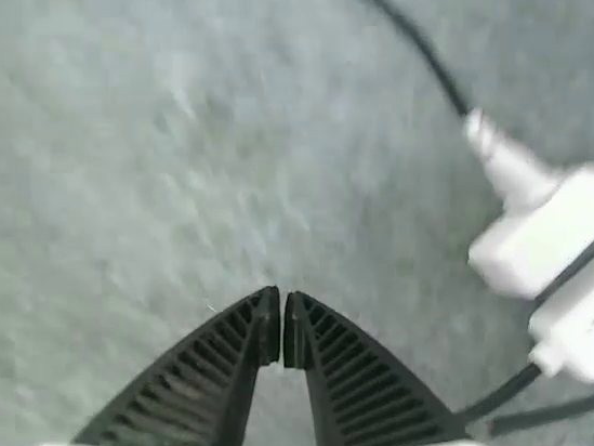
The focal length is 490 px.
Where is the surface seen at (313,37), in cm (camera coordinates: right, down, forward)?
(0.6, -7.2, 19.1)

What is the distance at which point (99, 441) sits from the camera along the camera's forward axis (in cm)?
7.9

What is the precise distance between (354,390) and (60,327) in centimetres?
13.5

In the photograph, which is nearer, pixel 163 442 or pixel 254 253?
pixel 163 442

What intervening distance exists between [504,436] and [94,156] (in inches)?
7.61

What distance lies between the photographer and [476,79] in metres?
0.193

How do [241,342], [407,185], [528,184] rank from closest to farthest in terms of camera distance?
[241,342], [528,184], [407,185]

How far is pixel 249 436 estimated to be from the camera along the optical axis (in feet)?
0.620

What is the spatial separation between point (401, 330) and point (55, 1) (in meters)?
0.182

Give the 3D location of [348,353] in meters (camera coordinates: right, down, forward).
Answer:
(0.011, 0.028, 0.106)

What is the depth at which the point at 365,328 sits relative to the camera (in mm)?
190

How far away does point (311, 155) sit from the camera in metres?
0.190

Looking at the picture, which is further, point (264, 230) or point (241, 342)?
point (264, 230)

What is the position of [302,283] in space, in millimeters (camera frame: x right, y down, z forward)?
(2, 23, 190)

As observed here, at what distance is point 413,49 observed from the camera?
19.2 cm

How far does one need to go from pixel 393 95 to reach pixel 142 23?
100mm

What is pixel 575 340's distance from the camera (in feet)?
0.563

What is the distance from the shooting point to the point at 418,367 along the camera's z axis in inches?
7.51

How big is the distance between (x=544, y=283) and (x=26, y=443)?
0.645 ft

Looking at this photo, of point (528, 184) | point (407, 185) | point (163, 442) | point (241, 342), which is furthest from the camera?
point (407, 185)

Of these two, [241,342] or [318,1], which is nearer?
[241,342]

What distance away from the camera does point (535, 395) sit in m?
0.192

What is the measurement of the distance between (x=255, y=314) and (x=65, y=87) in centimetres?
12.6
